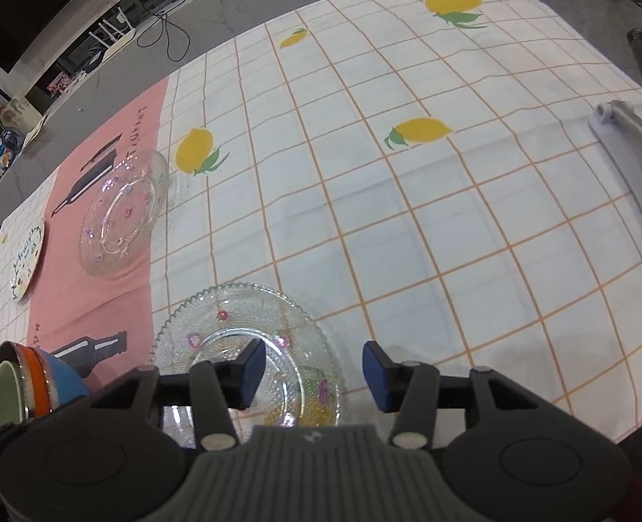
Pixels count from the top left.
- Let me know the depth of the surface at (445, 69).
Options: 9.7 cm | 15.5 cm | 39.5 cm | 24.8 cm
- 24.8 cm
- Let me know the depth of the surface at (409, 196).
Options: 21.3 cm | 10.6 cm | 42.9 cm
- 21.3 cm
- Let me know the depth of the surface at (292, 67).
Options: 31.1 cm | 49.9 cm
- 31.1 cm
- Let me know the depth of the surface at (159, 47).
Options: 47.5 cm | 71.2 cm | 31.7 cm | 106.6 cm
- 106.6 cm
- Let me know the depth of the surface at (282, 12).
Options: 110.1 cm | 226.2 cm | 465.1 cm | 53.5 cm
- 110.1 cm
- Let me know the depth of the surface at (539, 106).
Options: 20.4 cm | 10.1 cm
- 20.4 cm
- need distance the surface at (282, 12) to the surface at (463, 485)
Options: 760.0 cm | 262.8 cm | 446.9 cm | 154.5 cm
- 154.5 cm
